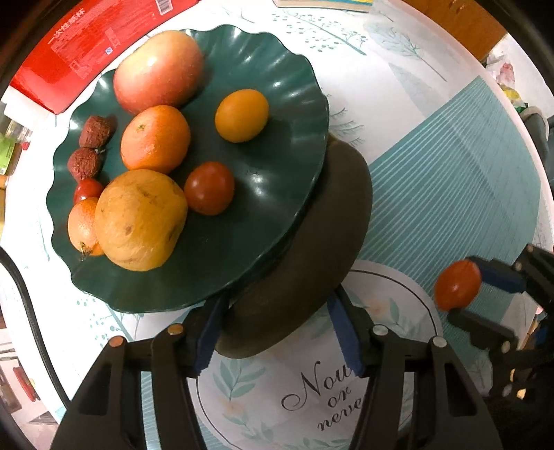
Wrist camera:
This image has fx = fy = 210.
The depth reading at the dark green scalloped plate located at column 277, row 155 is 12 centimeters.
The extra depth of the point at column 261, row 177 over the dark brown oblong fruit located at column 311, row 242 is 2 centimeters.
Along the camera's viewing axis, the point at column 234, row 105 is 10 centimeters out.
